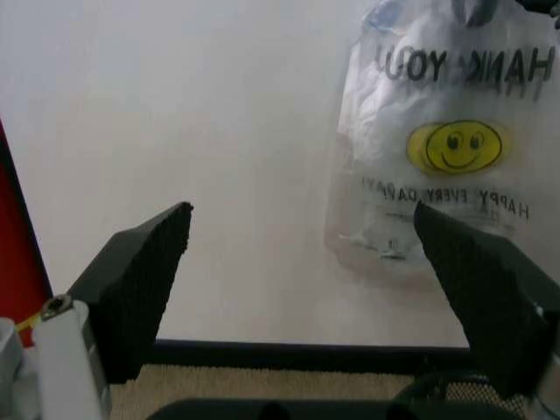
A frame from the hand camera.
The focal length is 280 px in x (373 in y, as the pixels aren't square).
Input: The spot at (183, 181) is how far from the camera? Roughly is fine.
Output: 51 cm
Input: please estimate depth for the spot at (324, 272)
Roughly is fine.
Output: 54 cm
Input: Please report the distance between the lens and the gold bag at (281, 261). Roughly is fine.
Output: not in the image
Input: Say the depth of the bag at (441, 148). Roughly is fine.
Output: 42 cm
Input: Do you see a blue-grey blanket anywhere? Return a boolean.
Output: false
